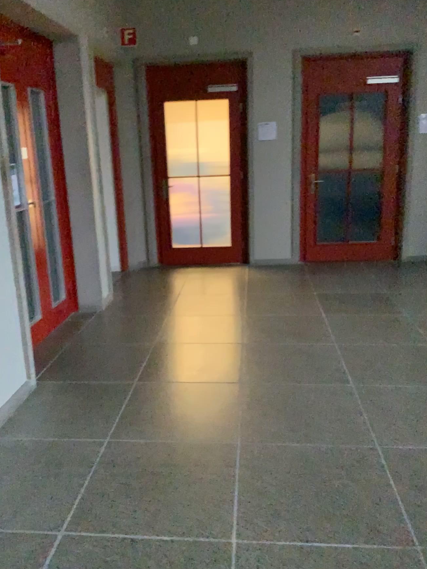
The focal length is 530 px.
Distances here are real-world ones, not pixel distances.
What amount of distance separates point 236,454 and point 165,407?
2.05 feet

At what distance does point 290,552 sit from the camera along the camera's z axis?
1.99 metres

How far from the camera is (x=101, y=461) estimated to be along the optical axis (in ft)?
8.40

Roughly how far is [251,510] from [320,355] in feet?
5.56

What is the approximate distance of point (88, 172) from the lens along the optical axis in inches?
185

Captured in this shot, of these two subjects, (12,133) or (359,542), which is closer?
(359,542)

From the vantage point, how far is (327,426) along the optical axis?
2.83 metres

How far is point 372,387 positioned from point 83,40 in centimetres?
366

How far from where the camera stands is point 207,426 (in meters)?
2.86

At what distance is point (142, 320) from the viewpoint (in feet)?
15.0

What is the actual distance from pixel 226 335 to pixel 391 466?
73.8 inches

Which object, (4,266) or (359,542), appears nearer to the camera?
(359,542)

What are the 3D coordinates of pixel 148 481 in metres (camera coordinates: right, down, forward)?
(-0.30, 0.89, 2.41)

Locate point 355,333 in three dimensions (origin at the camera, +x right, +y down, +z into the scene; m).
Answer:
(1.10, 0.38, 4.15)

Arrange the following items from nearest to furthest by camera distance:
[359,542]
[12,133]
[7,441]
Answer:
[359,542]
[7,441]
[12,133]

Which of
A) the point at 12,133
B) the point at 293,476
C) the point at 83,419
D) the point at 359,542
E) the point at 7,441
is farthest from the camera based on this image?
the point at 12,133

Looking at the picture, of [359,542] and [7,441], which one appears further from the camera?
[7,441]

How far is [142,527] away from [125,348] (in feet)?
6.40

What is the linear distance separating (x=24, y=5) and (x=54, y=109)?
1.09 m

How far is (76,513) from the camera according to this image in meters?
2.21

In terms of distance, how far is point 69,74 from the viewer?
4363 millimetres

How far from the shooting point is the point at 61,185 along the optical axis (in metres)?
4.53

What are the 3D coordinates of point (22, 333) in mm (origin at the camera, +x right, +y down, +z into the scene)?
(-1181, 301, 3238)
